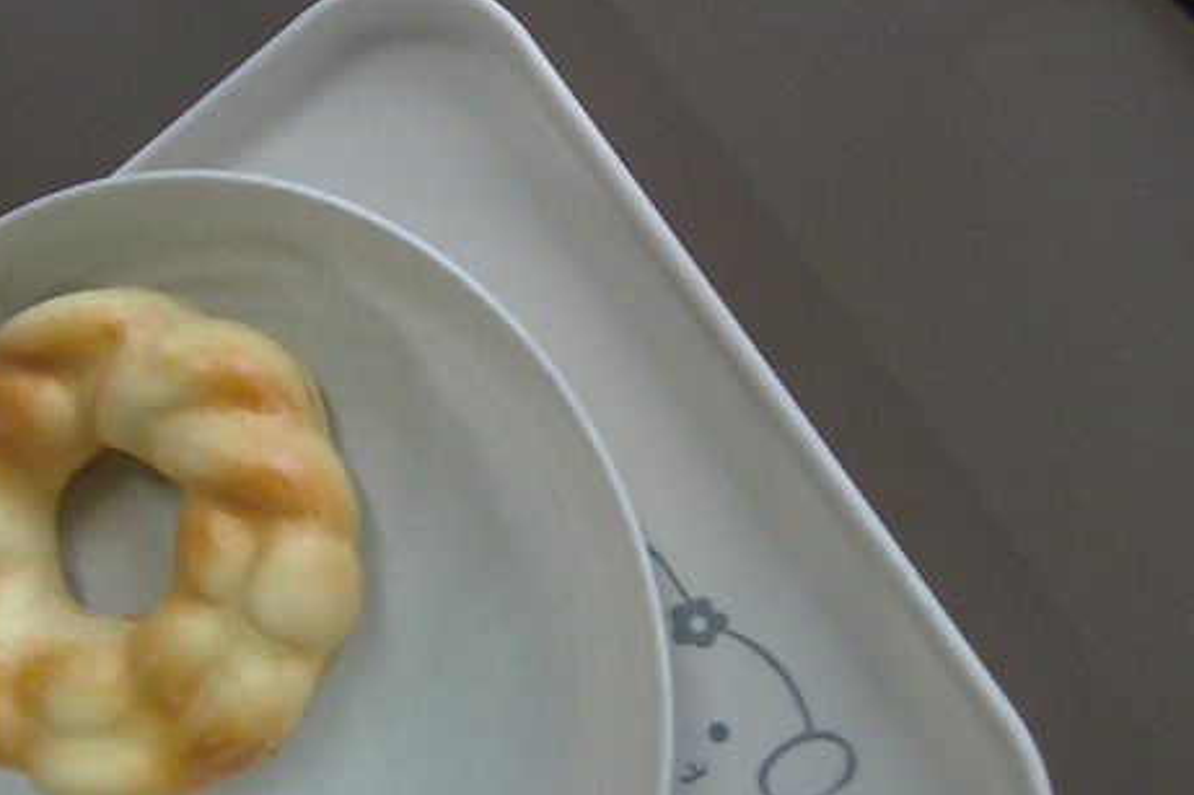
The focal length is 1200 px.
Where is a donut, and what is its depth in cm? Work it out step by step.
Pixel: (123, 713)
Endpoints: (13, 316), (233, 773)
Span in pixels = √((233 - 13)² + (773 - 316)²) = 507 px
Physical span ≈ 10.2 cm
Depth = focal length × physical span / span in pixels = 1200 × 10.2 / 507 = 24.1 cm
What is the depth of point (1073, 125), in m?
0.219
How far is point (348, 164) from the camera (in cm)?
25.6
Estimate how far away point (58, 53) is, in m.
0.280
